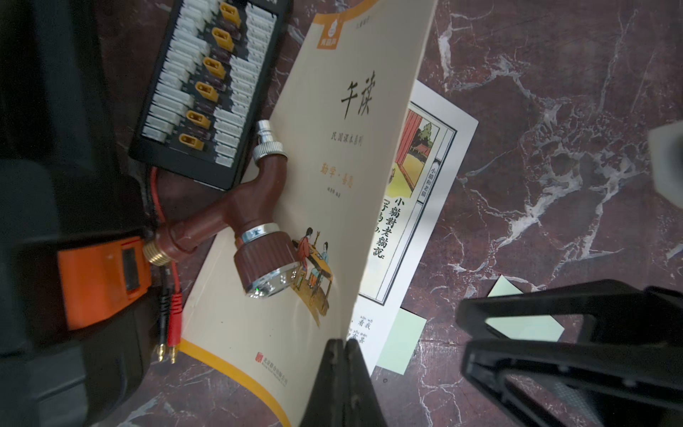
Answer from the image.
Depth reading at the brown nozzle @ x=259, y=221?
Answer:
15 cm
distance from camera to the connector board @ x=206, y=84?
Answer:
16 cm
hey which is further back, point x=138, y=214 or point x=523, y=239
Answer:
point x=523, y=239
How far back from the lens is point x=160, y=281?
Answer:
18 cm
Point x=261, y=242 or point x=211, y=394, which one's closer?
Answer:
point x=261, y=242
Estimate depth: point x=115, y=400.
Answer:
13 cm
